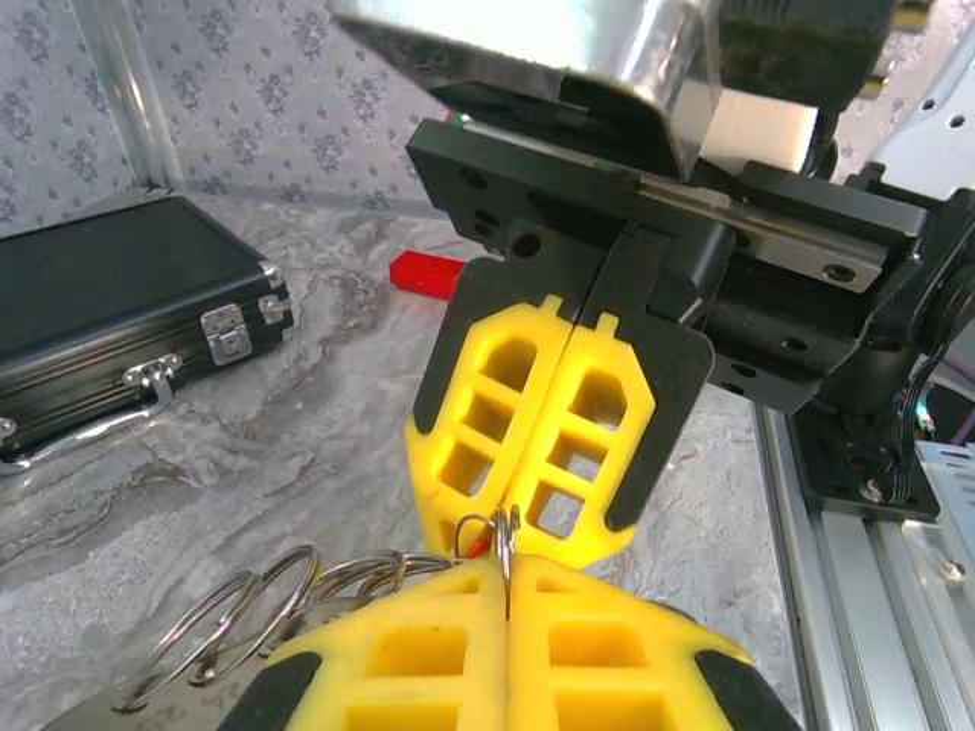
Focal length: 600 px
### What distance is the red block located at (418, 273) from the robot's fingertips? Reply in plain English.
Measured from the fingertips, the red block located at (418, 273) is 439 mm away.

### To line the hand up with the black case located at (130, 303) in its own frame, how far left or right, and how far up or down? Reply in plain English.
To line the gripper up with the black case located at (130, 303) in its own frame, it should move 240 mm to the left and 56 mm down.

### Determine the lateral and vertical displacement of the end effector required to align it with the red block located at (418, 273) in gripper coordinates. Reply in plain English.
To line the gripper up with the red block located at (418, 273) in its own frame, it should move 72 mm to the left and 77 mm down.

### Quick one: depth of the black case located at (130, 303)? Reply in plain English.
From the lens, the black case located at (130, 303) is about 382 mm away.

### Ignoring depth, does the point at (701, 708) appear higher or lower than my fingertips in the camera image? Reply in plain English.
In the camera image, the point at (701, 708) appears lower than the fingertips.

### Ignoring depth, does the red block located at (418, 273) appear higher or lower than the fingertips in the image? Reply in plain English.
The red block located at (418, 273) is higher in the image.

